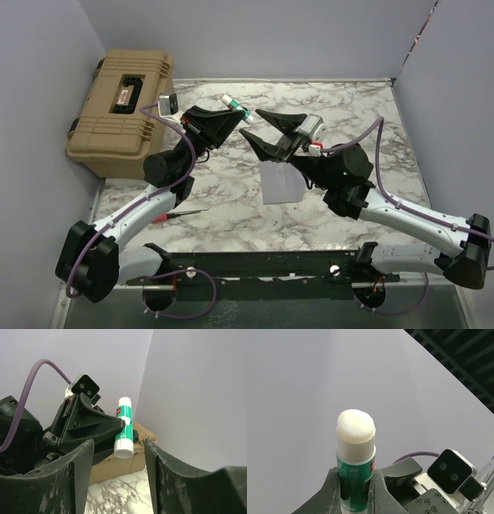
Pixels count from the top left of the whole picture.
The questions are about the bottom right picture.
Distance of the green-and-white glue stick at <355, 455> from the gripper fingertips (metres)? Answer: 0.038
